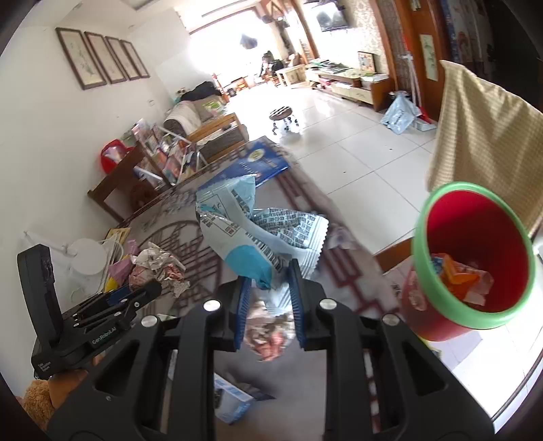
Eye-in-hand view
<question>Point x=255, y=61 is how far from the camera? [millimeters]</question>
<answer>about 4219 mm</answer>
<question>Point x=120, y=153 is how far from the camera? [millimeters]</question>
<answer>about 1054 mm</answer>
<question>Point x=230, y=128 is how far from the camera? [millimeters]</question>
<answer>about 2065 mm</answer>
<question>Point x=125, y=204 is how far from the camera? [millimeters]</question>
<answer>about 1010 mm</answer>
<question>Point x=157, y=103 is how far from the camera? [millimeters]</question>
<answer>about 2257 mm</answer>
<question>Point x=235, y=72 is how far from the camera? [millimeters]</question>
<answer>about 4300 mm</answer>
